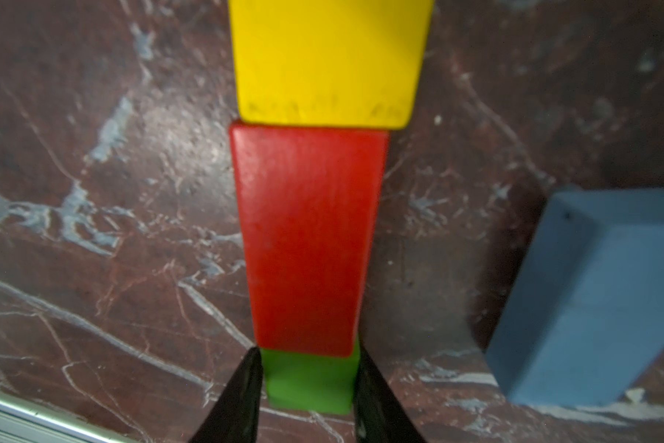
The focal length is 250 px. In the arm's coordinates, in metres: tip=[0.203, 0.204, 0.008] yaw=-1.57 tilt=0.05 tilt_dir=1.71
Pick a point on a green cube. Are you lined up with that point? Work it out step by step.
Green cube: pixel (310, 384)
Spot straight below the gripper: (305, 359)
Error right in the picture: about 0.002 m
Error up in the picture: about 0.004 m
Picture right, in the arm's axes = (cos(yaw), sin(yaw)) = (cos(-1.57), sin(-1.57)) = (0.001, -1.000)
Picture up, in the arm's axes = (-sin(yaw), cos(yaw)) = (1.000, 0.001)
Move = error right * picture right + error up * picture up = 0.002 * (0.001, -1.000) + 0.004 * (1.000, 0.001) = (0.004, -0.002) m
New position = tip + move = (0.203, 0.204) + (0.004, -0.002) = (0.207, 0.202) m
Distance to move = sqrt(0.004^2 + (-0.002)^2) = 0.004 m
Lined up (within 0.02 m)? 0.004 < 0.02, so yes
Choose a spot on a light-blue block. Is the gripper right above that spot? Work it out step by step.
Light-blue block: pixel (584, 299)
Spot straight below the gripper: (305, 359)
Error right in the picture: about 0.064 m
Error up in the picture: about 0.048 m
Picture right, in the arm's axes = (cos(yaw), sin(yaw)) = (cos(-1.57), sin(-1.57)) = (0.001, -1.000)
Picture up, in the arm's axes = (-sin(yaw), cos(yaw)) = (1.000, 0.001)
Move = error right * picture right + error up * picture up = 0.064 * (0.001, -1.000) + 0.048 * (1.000, 0.001) = (0.048, -0.064) m
New position = tip + move = (0.203, 0.204) + (0.048, -0.064) = (0.251, 0.140) m
Distance to move = sqrt(0.048^2 + (-0.064)^2) = 0.080 m
Lined up (within 0.02 m)? 0.080 >= 0.02, so no
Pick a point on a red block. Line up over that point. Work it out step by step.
Red block: pixel (305, 237)
Spot straight below the gripper: (305, 359)
Error right in the picture: about 0.000 m
Error up in the picture: about 0.061 m
Picture right, in the arm's axes = (cos(yaw), sin(yaw)) = (cos(-1.57), sin(-1.57)) = (0.001, -1.000)
Picture up, in the arm's axes = (-sin(yaw), cos(yaw)) = (1.000, 0.001)
Move = error right * picture right + error up * picture up = 0.000 * (0.001, -1.000) + 0.061 * (1.000, 0.001) = (0.061, 0.000) m
New position = tip + move = (0.203, 0.204) + (0.061, 0.000) = (0.264, 0.204) m
Distance to move = sqrt(0.061^2 + 0.000^2) = 0.061 m
Lined up already (within 0.02 m)? 0.061 >= 0.02, so no
